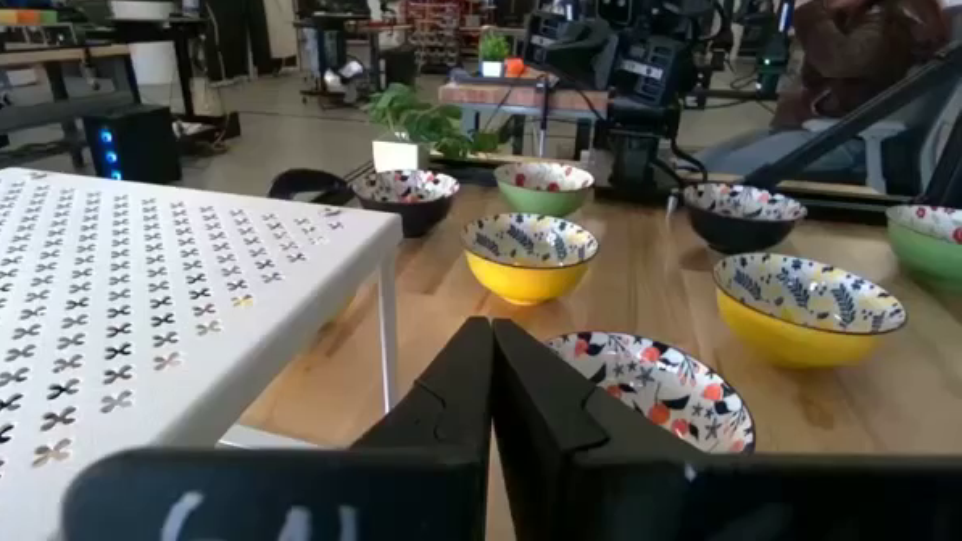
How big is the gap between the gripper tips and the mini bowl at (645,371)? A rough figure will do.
Roughly 9 in.

